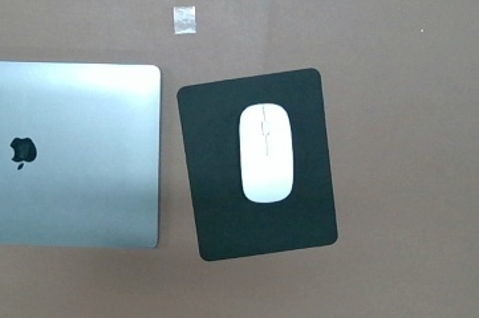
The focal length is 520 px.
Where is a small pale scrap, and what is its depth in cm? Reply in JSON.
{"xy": [183, 20], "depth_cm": 57.4}
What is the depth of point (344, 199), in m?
0.596
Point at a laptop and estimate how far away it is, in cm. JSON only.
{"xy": [27, 155], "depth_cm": 58.4}
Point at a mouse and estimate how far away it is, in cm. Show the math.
Location: (268, 153)
Endpoints: (264, 103), (268, 201)
Size in the image = √((268 - 264)² + (201 - 103)²) = 98 px
True size ≈ 11.3 cm
Depth = focal length · true size / size in the image = 520 · 11.3 / 98 = 60.0 cm
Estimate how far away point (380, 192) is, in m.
0.595
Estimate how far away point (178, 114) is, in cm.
58.6
